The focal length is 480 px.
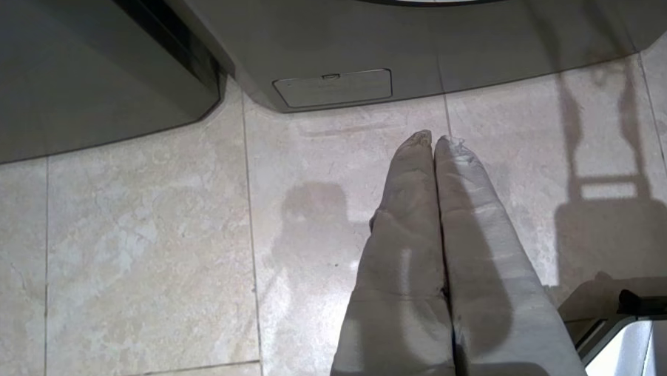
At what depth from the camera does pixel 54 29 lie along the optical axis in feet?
1.683

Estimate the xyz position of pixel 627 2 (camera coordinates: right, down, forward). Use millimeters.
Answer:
(359, -227, 551)

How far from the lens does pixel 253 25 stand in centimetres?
52.2

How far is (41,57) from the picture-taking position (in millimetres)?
556

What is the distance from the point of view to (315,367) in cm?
74.3

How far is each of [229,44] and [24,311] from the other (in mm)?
587

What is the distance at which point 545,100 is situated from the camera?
2.485 feet

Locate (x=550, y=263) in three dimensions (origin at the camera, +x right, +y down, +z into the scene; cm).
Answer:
(33.5, 11.6, 71.5)

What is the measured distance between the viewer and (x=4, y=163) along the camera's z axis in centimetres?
84.5

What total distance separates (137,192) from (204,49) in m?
0.261

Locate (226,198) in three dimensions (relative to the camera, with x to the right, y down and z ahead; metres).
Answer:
(-0.170, 0.017, 0.808)

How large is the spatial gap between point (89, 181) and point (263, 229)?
30.2 centimetres

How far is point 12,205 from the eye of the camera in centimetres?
85.8

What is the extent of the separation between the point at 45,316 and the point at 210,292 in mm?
271

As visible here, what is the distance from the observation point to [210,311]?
0.782 m

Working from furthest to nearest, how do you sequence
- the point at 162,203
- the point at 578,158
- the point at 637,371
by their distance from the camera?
the point at 162,203 > the point at 578,158 > the point at 637,371

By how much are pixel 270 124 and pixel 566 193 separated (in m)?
0.491

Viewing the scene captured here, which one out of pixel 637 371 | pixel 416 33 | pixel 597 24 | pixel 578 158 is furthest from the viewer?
pixel 578 158

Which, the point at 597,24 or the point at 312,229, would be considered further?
the point at 312,229

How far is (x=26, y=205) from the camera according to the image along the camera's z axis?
0.854m

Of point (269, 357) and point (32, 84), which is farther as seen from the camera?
point (269, 357)

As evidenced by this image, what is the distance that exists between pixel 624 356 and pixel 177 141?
710 millimetres

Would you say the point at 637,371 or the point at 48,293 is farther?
the point at 48,293
